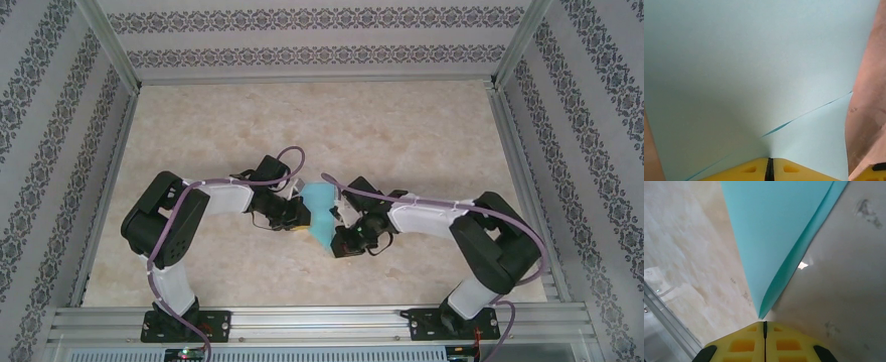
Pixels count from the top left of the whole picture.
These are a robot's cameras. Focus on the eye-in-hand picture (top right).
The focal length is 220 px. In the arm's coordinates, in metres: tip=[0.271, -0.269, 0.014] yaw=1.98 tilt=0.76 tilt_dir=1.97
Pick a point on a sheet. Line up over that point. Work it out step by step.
Sheet: pixel (749, 51)
Going straight down, the gripper lands at: (766, 166)
Offset right in the image ≈ -0.008 m
Offset up in the image ≈ 0.052 m
Image right, in the arm's axes = (cos(yaw), sin(yaw)) = (cos(1.98), sin(1.98)) = (-0.398, 0.917)
Image up, in the arm's axes = (-sin(yaw), cos(yaw)) = (-0.917, -0.398)
Move = offset right × image right + offset up × image up = -0.008 × (-0.398, 0.917) + 0.052 × (-0.917, -0.398) = (-0.044, -0.028) m
Target = tip + move = (0.271, -0.269) + (-0.044, -0.028) = (0.227, -0.297) m
Length of the move = √((-0.044)² + (-0.028)²) = 0.052 m
Lined up before moving (within 0.02 m)? 0.052 ≥ 0.02, so no
